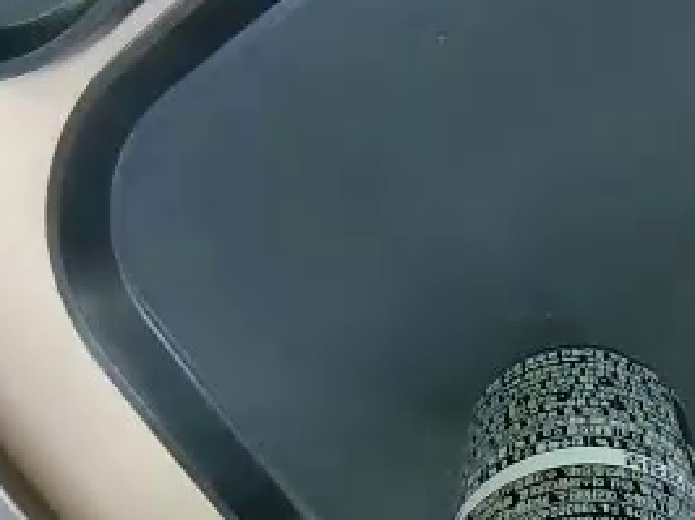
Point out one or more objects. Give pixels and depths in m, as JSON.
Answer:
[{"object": "Pepsi can", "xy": [576, 508], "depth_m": 0.140}]

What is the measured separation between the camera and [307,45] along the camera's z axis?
23.5 centimetres

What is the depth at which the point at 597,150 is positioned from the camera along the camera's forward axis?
0.225 meters

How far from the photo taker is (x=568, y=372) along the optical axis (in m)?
0.195

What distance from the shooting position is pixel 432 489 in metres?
0.263

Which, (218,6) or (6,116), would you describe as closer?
(218,6)

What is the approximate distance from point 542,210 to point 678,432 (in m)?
0.074

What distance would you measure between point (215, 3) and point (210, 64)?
0.016 meters

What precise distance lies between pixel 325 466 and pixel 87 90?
12.4 centimetres

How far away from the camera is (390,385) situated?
10.08 inches

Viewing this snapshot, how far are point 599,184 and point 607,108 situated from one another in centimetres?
1.9

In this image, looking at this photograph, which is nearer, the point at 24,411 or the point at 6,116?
the point at 6,116

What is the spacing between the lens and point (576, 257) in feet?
0.768

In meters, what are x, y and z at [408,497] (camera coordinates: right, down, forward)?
(0.017, 0.068, 0.265)

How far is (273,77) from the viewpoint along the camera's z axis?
0.239 meters

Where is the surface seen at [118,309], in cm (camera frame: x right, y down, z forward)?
(-6.6, 1.3, 26.7)

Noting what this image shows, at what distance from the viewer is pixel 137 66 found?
245mm

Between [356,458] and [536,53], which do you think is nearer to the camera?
[536,53]
